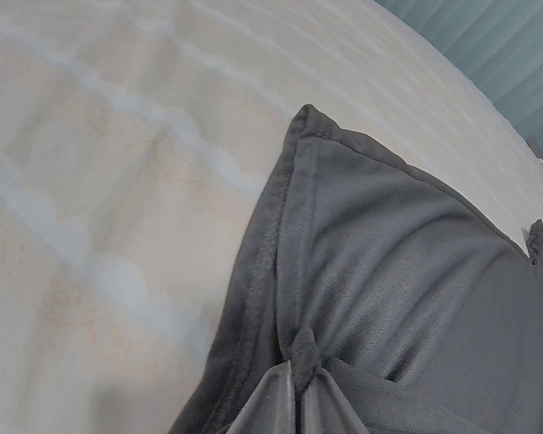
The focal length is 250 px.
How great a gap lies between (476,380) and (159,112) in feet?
0.898

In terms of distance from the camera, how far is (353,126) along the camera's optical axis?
20.3 cm

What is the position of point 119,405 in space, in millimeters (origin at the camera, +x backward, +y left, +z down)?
(-67, 55, 64)

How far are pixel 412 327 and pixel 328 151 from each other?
0.122m

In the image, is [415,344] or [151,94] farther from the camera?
[151,94]

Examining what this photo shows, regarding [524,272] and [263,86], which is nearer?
[263,86]

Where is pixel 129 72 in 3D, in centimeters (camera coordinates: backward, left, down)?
(-14.2, 9.2, -9.4)

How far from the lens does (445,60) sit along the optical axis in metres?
0.750

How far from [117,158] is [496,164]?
22.10 inches

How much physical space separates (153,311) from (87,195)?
59 mm

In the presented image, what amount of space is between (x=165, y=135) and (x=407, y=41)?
29.54 inches

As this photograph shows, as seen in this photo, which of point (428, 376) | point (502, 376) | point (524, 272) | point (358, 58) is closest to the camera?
point (428, 376)

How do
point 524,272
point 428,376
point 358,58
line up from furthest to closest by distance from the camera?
point 358,58
point 524,272
point 428,376

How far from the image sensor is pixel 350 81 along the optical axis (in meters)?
0.248

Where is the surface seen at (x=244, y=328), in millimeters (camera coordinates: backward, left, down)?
(-95, 11, 44)

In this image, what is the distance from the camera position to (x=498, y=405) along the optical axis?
0.119 m

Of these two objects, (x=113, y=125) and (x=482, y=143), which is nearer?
(x=113, y=125)

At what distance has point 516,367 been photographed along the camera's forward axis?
14.4 cm

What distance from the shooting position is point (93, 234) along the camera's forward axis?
93 mm

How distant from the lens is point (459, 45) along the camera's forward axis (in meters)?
0.995

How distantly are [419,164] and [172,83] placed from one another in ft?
0.728

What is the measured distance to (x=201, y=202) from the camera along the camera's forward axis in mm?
118

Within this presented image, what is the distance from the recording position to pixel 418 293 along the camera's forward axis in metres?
0.134
